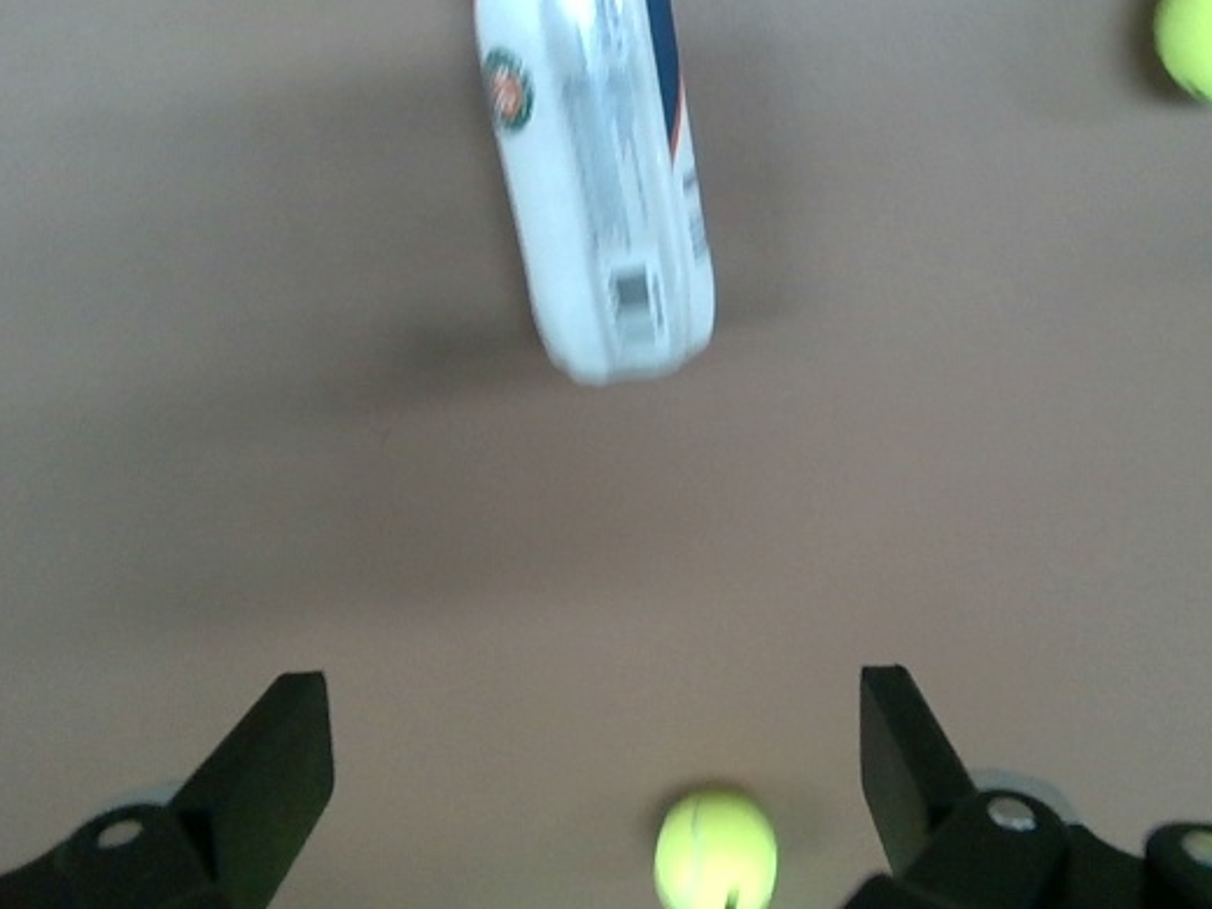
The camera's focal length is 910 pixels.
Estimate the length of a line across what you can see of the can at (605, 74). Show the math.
Physical size ~ 7.0 cm
Endpoints: (485, 94), (678, 62)
Apparent size = sqrt((678 - 485)**2 + (94 - 62)**2) = 196 px
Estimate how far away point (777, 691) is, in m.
0.50
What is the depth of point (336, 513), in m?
0.46
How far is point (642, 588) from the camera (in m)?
0.48
